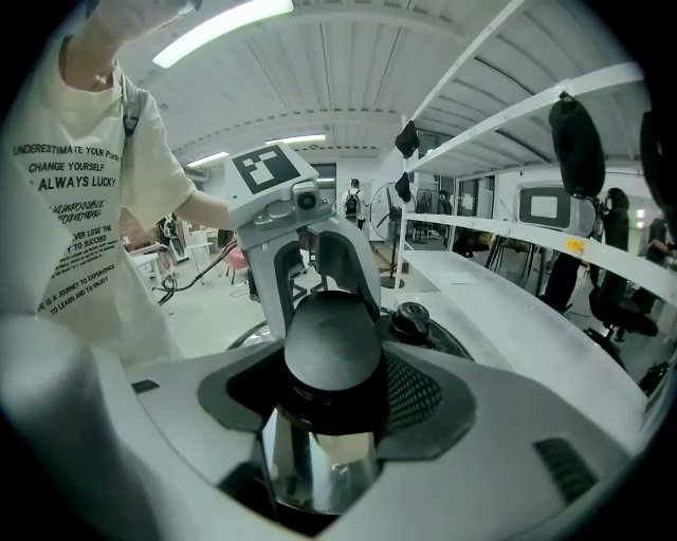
Pixel [424, 298] is it farther from camera than pixel [313, 119]? Answer yes or no.
Answer: no
How far does pixel [313, 119] sit from pixel [337, 124]? [feet] Just the number.
Answer: 1.9
From this vantage point, how far off is pixel [384, 267]? [feet] Just the number.
Answer: 8.8
